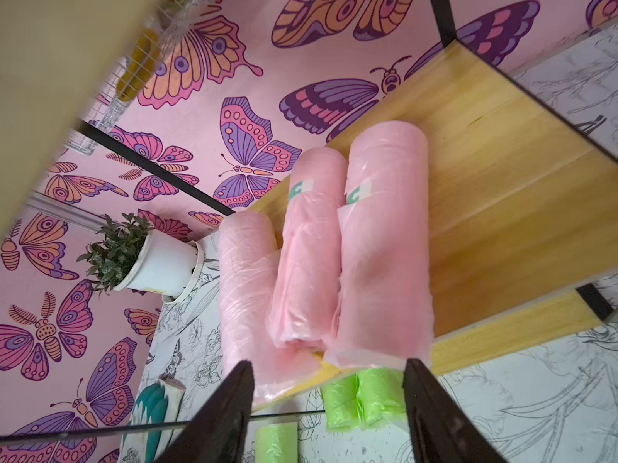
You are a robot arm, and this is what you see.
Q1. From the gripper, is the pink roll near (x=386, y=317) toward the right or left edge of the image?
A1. right

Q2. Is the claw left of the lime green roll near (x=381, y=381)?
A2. yep

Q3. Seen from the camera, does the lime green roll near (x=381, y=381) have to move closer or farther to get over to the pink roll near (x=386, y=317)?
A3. closer

